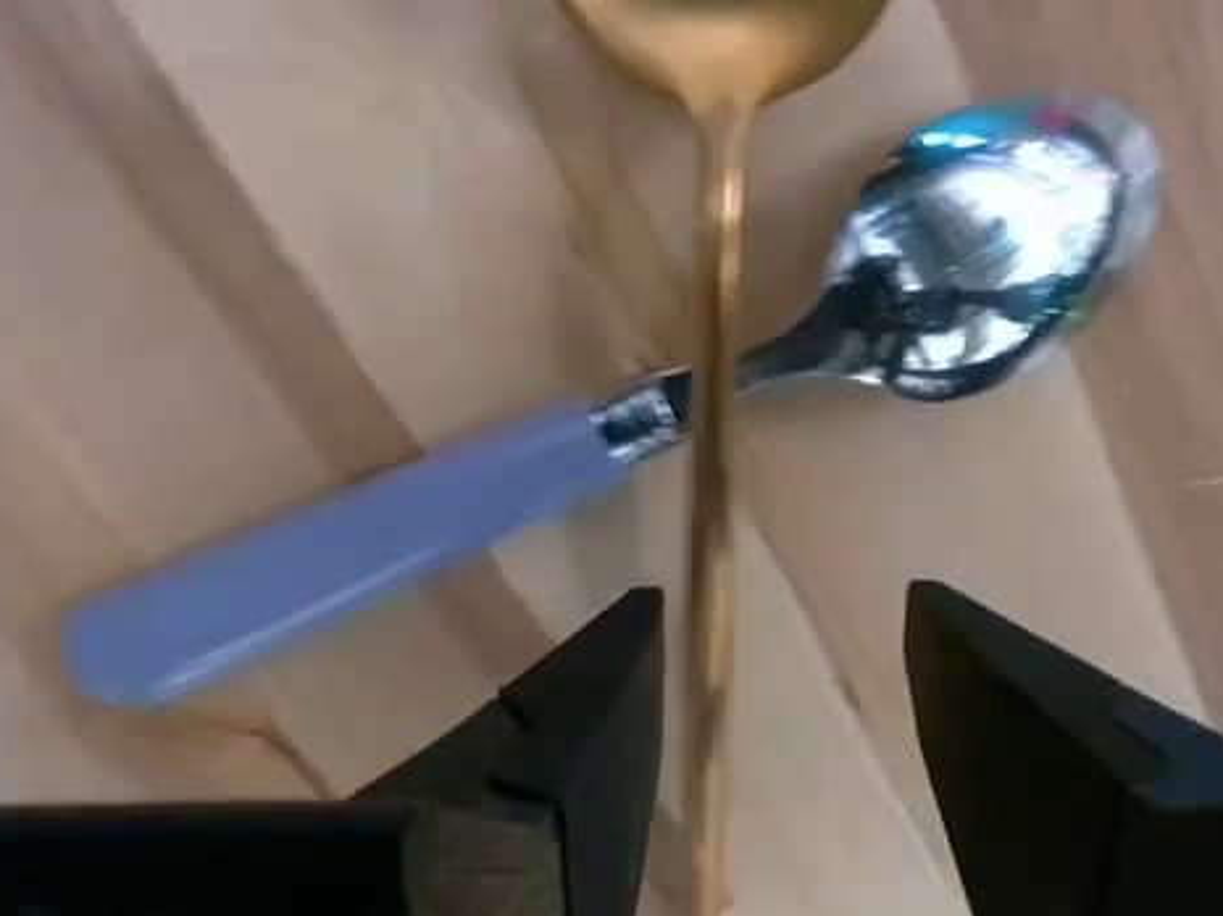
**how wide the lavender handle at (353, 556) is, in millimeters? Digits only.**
16

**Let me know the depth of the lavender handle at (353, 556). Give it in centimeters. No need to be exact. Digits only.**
11

